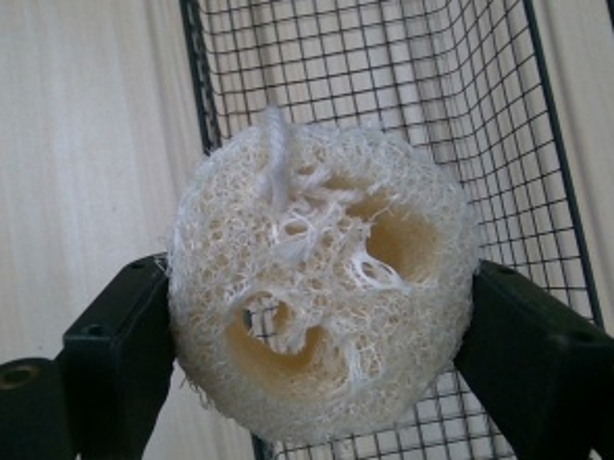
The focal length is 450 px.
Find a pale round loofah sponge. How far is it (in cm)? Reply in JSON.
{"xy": [323, 246], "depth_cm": 7.1}
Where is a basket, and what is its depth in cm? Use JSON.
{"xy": [421, 67], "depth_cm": 26.8}
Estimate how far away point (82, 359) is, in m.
0.065
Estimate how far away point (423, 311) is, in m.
0.073
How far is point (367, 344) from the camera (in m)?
0.073
